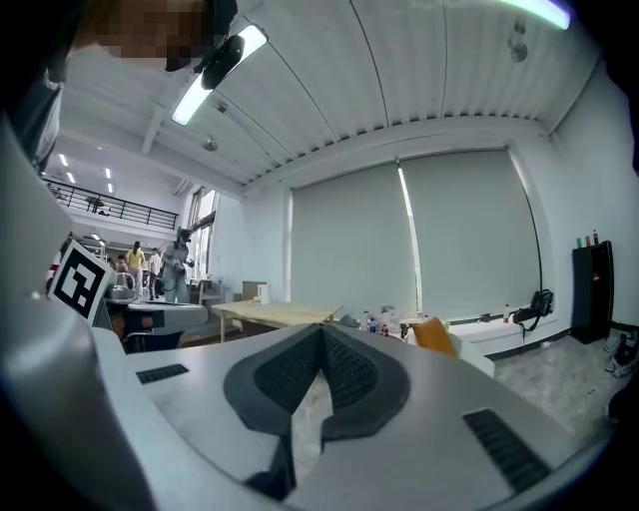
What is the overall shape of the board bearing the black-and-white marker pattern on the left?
Square
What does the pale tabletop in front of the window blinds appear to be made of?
Wood
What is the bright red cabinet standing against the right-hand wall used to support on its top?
The cabinet is black, not red; small bottle-like items stand on it.
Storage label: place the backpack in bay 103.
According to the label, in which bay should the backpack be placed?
The backpack should be placed in bay 103.
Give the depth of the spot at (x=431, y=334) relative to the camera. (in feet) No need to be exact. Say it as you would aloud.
three feet
